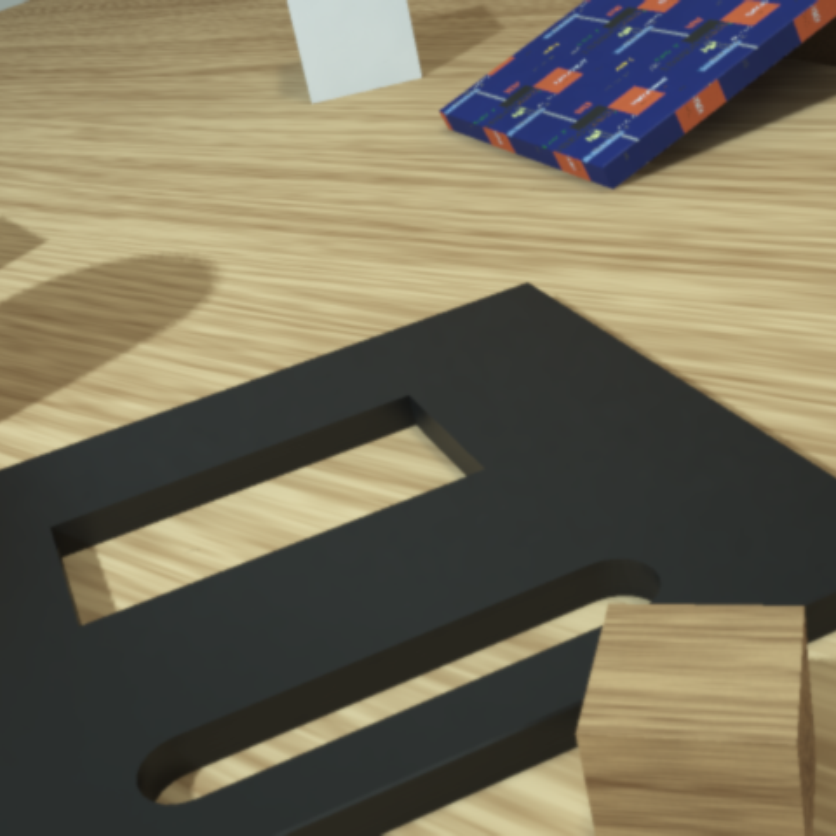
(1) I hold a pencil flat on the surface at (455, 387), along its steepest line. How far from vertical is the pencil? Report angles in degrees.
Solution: 90
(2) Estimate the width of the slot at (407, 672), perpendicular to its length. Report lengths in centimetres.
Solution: 1.8
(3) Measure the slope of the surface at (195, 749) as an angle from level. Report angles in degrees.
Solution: 90
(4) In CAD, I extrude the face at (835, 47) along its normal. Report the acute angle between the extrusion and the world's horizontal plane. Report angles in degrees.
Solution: 0
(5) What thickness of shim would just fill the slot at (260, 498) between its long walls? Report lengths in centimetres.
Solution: 4.8
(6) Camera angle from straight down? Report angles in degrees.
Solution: 63
